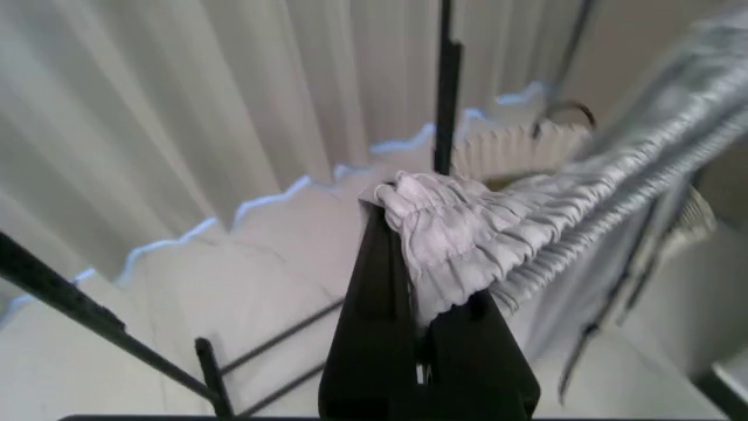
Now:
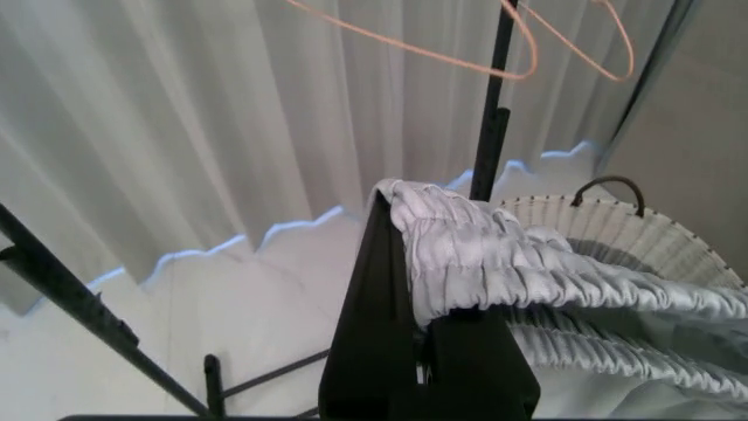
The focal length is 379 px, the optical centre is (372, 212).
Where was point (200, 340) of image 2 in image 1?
[186, 326]
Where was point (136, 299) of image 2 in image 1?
[112, 299]
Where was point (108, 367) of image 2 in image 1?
[95, 369]
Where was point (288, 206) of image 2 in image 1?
[255, 183]
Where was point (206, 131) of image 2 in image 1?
[156, 112]
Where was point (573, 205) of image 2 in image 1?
[532, 136]
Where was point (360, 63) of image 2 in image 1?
[307, 23]
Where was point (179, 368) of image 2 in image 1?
[169, 353]
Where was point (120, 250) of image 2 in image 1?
[86, 251]
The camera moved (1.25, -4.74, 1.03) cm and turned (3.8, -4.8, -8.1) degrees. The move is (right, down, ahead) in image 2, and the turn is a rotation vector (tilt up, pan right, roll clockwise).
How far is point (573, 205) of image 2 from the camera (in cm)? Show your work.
Match in image 1: (532, 136)
Lens distortion: small
Corrected for the turn = (532, 136) rotated by (-3.8, 4.8, 8.1) degrees = (577, 185)
Shift in y = 185 - 205 = -20 px
Pixels from centre = 185 - 212 = -27 px
Depth = (focal length × move down - pixels from centre × move ahead) / shift = (379 × (-4.74) - (-27) × 1.03) / (-20) = (-1796.46 - (-27.81)) / (-20) = -1768.65 / (-20) = 88.4 cm
